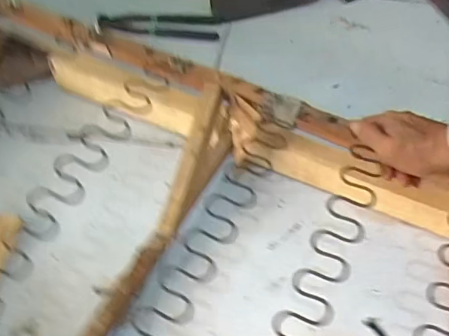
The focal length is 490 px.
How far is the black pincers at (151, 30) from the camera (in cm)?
89.7
